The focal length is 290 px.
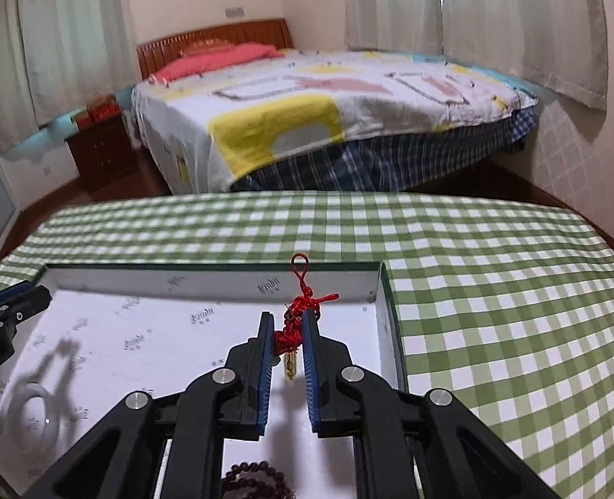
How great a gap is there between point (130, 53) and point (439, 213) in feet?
7.70

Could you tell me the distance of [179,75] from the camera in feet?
4.79

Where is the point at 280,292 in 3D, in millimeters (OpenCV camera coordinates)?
(-18, 31, 200)

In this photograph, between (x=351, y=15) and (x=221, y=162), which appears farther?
(x=351, y=15)

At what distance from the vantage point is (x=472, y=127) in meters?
0.68

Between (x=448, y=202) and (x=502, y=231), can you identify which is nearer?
(x=502, y=231)

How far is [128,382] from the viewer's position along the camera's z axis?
0.500 ft

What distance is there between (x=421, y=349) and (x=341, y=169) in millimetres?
367

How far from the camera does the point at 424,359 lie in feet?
0.53

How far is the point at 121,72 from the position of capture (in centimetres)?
150.3

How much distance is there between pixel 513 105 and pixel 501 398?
1.18 meters

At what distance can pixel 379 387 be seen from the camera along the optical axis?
2.67 inches

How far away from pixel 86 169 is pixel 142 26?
1.24 metres

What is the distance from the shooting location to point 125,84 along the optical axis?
156.5cm

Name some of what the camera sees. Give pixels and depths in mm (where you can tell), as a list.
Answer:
- red knotted charm (297,312)
- green checked tablecloth (494,286): 200 mm
- gold pendant (289,365)

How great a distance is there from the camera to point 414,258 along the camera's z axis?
24.3 cm

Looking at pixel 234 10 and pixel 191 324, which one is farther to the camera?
pixel 234 10

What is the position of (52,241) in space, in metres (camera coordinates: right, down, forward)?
(-0.418, -0.014, 0.332)
